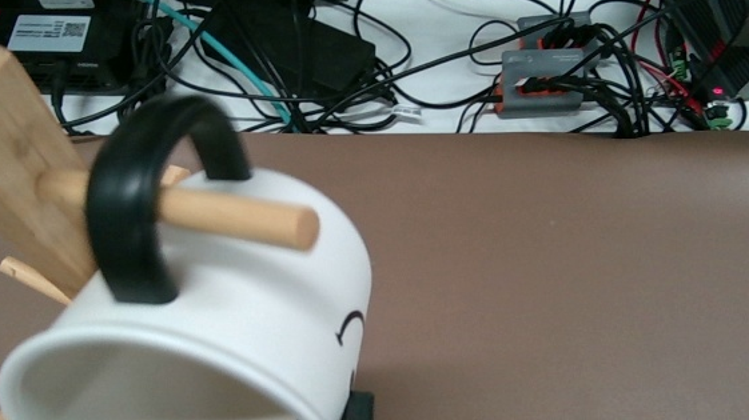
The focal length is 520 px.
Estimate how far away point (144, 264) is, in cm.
10.8
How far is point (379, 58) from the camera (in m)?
0.604
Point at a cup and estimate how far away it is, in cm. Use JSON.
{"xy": [132, 386], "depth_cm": 17.0}
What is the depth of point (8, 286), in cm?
43.9
